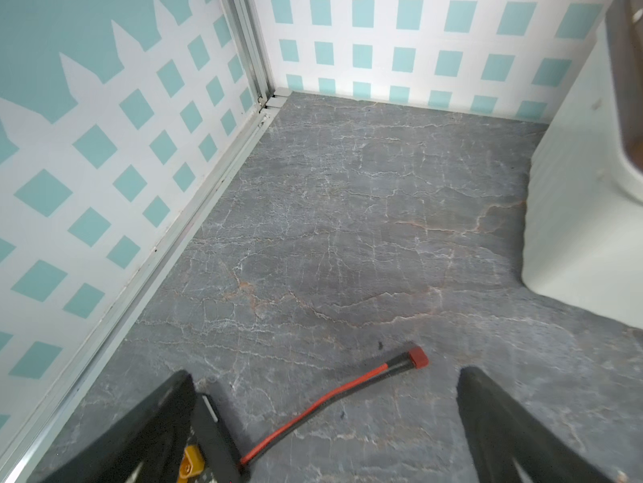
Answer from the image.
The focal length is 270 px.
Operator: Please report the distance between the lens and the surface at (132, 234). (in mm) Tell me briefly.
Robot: 336 millimetres, roughly.
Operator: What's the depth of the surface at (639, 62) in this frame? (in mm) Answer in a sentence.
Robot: The camera is 147 millimetres from the surface at (639, 62).
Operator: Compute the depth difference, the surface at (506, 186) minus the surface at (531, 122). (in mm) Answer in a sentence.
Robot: I'd say -46 millimetres.
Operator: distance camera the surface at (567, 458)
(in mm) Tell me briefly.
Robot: Estimated at 60 millimetres.
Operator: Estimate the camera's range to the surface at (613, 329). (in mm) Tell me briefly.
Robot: Depth: 214 millimetres.
